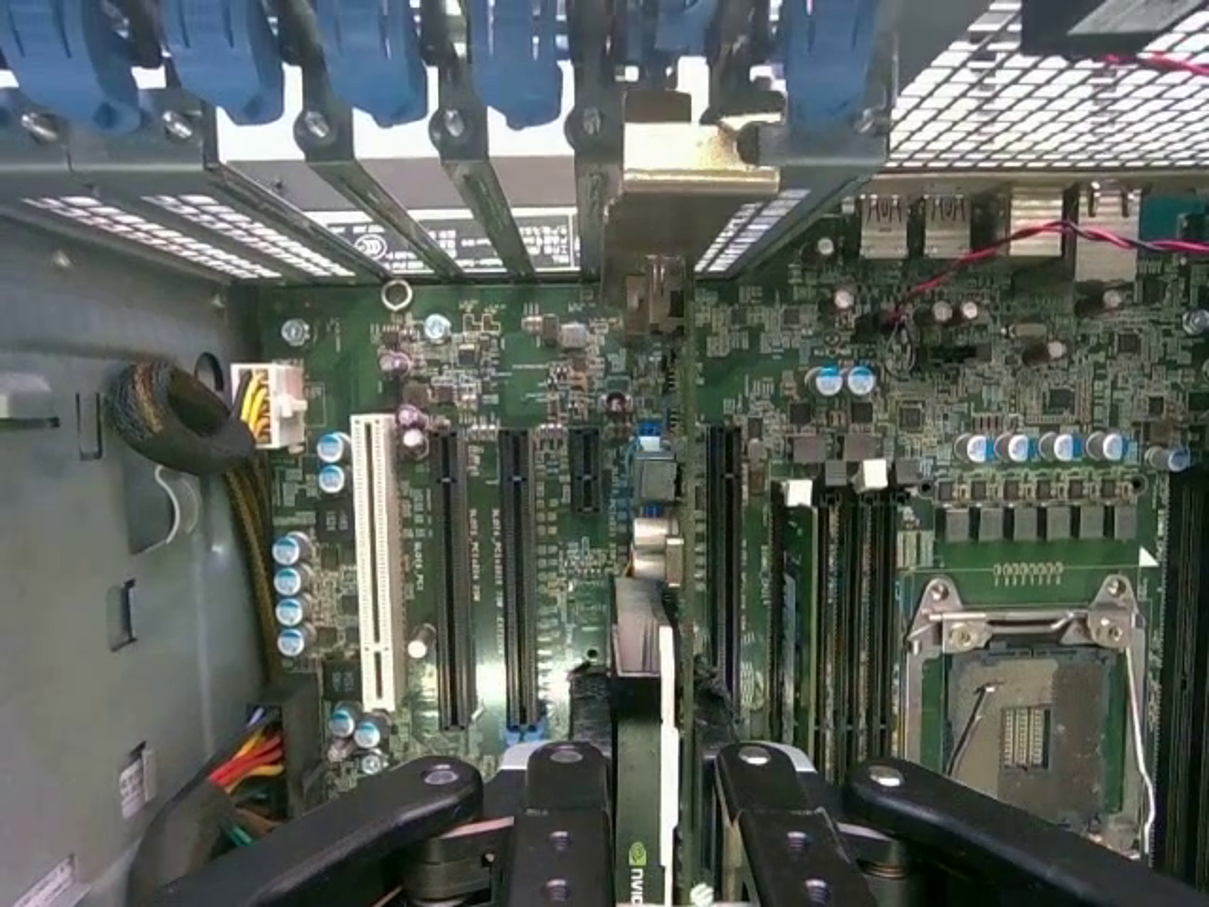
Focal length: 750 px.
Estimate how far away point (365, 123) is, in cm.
10.9
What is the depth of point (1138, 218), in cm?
19.2
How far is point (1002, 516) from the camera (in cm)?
22.0
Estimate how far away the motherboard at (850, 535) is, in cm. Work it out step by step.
True span ≈ 27.0 cm
Endpoints: (278, 572), (1168, 516)
Span in pixels = √((1168 - 278)² + (572 - 516)²) = 892 px
Depth = focal length × true span / span in pixels = 750 × 27.0 / 892 = 22.7 cm
